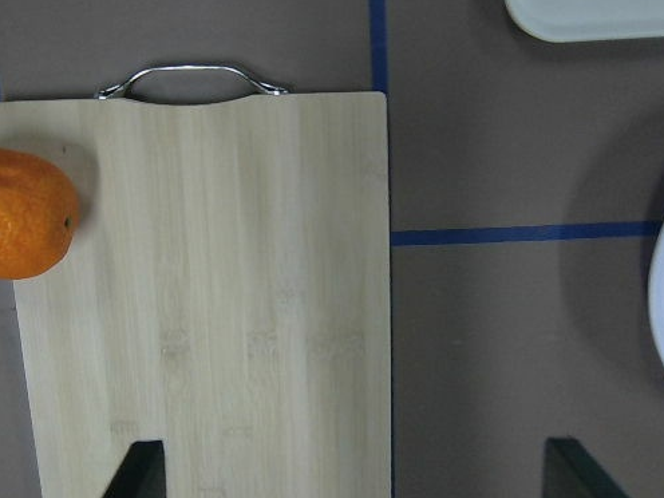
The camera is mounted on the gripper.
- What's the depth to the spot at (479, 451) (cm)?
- Approximately 44.8 cm
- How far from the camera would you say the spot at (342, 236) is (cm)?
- Approximately 39.6 cm
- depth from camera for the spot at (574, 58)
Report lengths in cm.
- Approximately 38.4 cm
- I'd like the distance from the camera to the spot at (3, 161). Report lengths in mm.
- Approximately 323 mm
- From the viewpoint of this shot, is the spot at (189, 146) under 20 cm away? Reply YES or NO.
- NO
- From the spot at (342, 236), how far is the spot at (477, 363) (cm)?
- Approximately 13.2 cm
